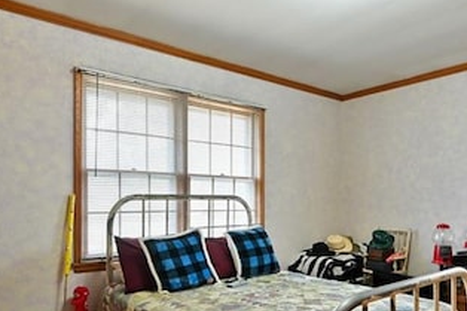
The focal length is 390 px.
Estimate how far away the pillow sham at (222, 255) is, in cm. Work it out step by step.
Edges: (214, 237), (228, 279)
Actual size ≈ 36.1 cm
Size in the image = √((228 - 214)² + (279 - 237)²) = 44 px
Depth = focal length · actual size / size in the image = 390 · 36.1 / 44 = 320.0 cm
